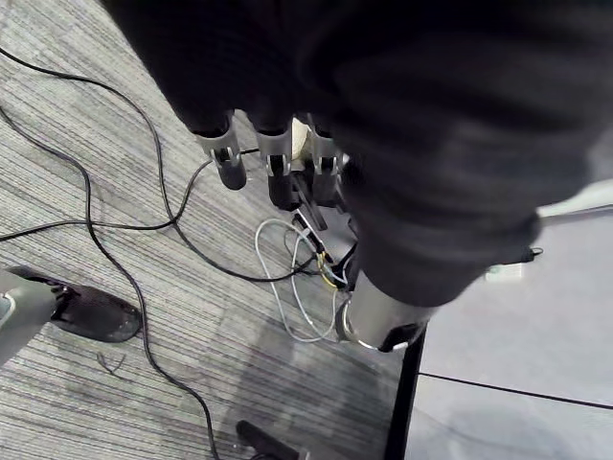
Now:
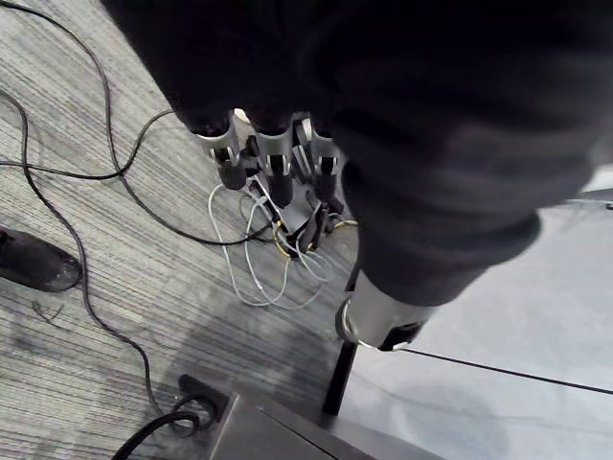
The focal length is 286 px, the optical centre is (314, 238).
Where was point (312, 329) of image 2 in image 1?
[367, 363]
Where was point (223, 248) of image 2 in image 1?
[271, 284]
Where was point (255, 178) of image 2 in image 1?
[297, 212]
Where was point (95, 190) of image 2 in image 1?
[151, 239]
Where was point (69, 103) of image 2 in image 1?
[125, 160]
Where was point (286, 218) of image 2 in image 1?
[330, 247]
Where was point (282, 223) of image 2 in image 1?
[326, 254]
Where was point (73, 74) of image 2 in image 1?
[127, 133]
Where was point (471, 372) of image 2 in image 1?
[559, 409]
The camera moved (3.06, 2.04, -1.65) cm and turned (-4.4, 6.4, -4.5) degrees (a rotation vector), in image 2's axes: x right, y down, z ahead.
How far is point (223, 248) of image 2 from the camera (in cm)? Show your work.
In image 1: (271, 284)
Lens distortion: small
With the camera's turn undone = (271, 284) rotated by (4.4, -6.4, 4.5) degrees = (235, 258)
Parallax in x = 235 − 223 = 12 px
Pixels from centre = 235 − 314 = -79 px
Depth = (focal length × move right − pixels from centre × move ahead) / parallax = (286 × 3.06 − (-79) × (-1.65)) / 12 = (875.16 − 130.35) / 12 = 744.81 / 12 = 62.1 cm
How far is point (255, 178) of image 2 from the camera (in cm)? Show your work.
In image 1: (297, 212)
Lens distortion: small
With the camera's turn undone = (297, 212) rotated by (4.4, -6.4, 4.5) degrees = (267, 187)
Parallax in x = 267 − 255 = 12 px
Pixels from centre = 267 − 314 = -47 px
Depth = (focal length × move right − pixels from centre × move ahead) / parallax = (286 × 3.06 − (-47) × (-1.65)) / 12 = (875.16 − 77.55) / 12 = 797.61 / 12 = 66.5 cm
